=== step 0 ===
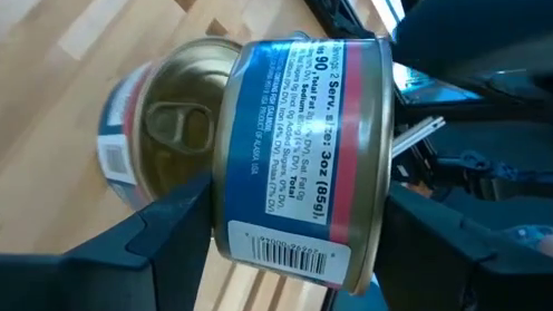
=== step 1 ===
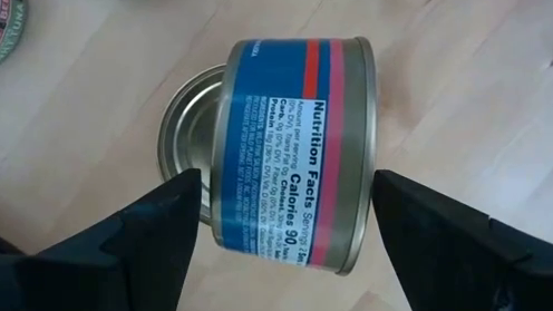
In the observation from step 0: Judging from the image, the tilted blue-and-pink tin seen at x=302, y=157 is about 2.5 in long.
